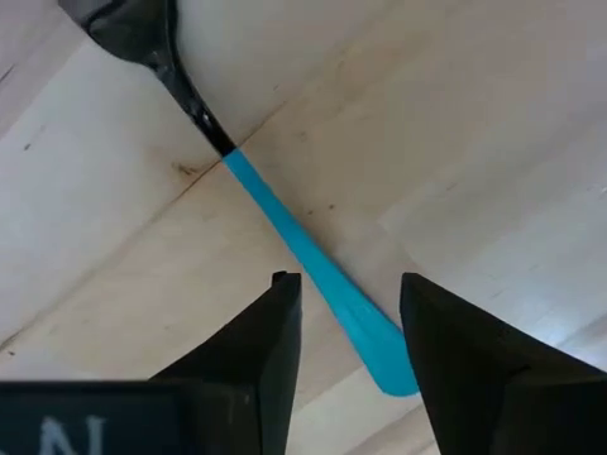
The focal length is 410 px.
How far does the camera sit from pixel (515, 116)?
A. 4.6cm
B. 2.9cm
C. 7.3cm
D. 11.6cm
D. 11.6cm
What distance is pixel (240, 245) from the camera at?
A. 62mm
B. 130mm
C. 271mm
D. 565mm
B. 130mm
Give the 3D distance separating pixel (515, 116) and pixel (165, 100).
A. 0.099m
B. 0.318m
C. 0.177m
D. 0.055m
A. 0.099m
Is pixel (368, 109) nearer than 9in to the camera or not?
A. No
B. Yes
B. Yes
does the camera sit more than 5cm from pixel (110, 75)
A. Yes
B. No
A. Yes
